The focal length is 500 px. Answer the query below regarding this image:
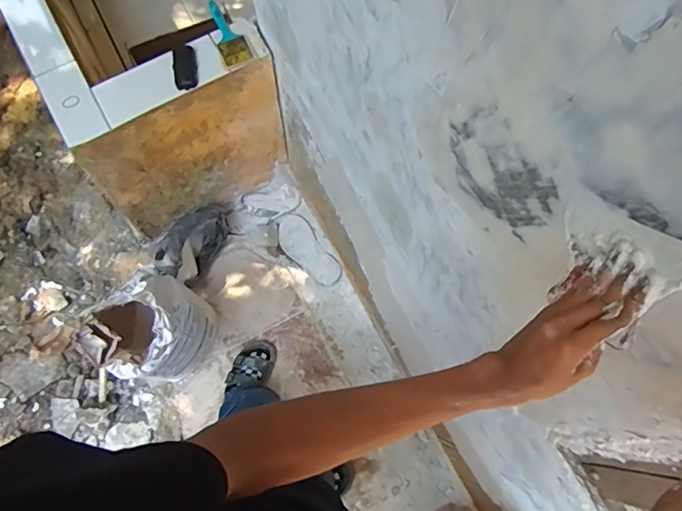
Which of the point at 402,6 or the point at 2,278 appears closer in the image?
the point at 402,6

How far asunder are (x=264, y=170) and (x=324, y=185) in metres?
0.362

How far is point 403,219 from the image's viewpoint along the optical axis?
3.049 ft

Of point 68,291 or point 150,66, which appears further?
point 68,291

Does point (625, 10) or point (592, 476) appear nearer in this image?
point (625, 10)

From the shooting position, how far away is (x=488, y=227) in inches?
25.21

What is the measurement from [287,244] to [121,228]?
1.956 feet

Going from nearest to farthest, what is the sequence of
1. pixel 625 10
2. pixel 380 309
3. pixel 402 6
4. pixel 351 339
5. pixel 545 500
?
pixel 625 10, pixel 402 6, pixel 545 500, pixel 380 309, pixel 351 339

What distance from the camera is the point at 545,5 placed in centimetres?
39.1

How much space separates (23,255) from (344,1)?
163.8cm

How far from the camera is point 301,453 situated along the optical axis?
1.387ft

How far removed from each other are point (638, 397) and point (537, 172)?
256 mm

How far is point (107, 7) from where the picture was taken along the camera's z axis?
2023 millimetres

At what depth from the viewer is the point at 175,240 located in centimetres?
157.2

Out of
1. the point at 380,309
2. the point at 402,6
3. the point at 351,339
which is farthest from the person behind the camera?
the point at 351,339

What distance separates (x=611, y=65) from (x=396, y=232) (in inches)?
24.85

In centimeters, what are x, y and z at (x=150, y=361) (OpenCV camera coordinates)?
(-43.1, 24.0, 112.5)

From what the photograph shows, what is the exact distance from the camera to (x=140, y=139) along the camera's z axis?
122.2cm

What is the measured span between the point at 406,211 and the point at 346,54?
0.279 metres

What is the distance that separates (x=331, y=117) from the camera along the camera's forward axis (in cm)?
101.2

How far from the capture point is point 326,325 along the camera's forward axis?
1.603m

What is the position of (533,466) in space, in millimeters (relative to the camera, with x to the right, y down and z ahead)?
(336, 370, 881)

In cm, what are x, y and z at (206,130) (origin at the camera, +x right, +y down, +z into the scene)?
(-35.4, -32.9, 131.2)
